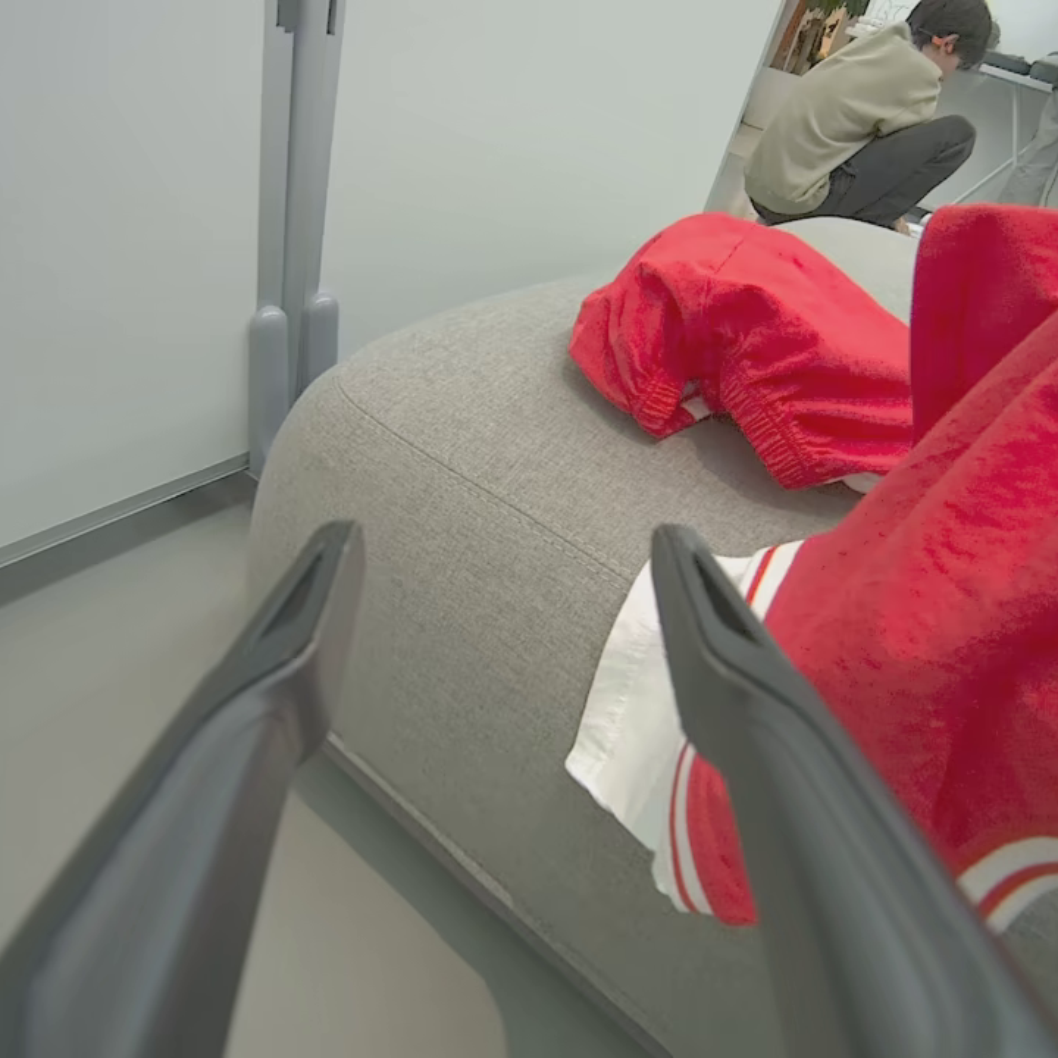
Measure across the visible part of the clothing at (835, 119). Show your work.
Actual size ≈ 25.1 cm
Endpoints: (801, 77), (859, 149)
Size in pixels = √((859 - 801)² + (149 - 77)²) = 92 px
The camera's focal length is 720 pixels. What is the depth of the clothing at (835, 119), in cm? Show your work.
Depth = focal length × actual size / size in pixels = 720 × 25.1 / 92 = 196.4 cm
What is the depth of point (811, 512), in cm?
34.3
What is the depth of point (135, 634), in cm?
62.1
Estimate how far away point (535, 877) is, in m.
0.379
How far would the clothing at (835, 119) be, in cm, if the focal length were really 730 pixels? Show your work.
Depth = focal length × actual size / size in pixels = 730 × 25.1 / 92 = 199.2 cm
